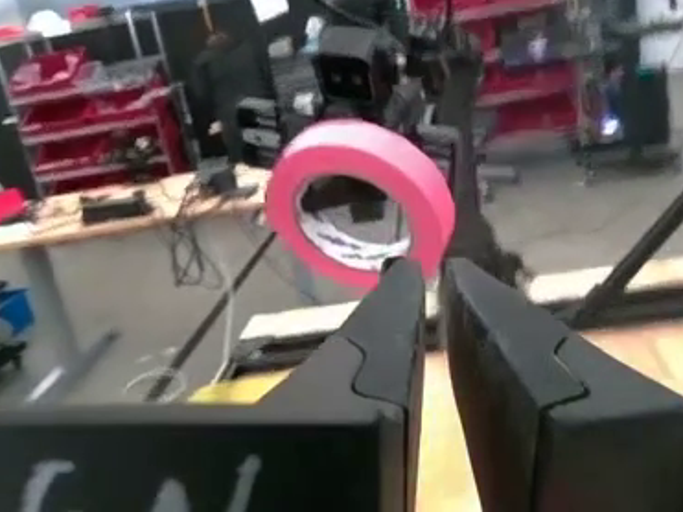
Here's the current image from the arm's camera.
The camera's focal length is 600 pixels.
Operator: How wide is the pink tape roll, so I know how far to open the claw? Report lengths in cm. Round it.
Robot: 11 centimetres
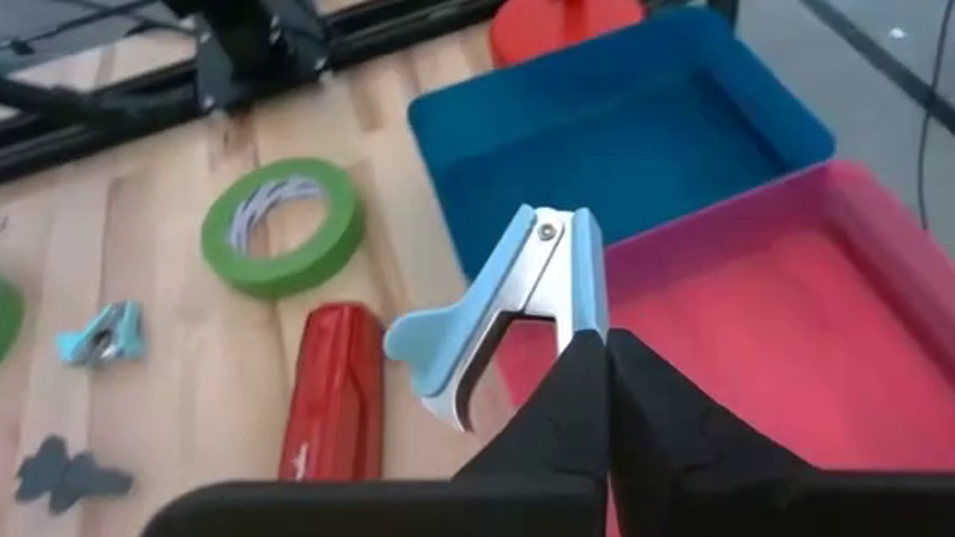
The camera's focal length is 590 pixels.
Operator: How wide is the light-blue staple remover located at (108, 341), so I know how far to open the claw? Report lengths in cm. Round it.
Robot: 3 centimetres
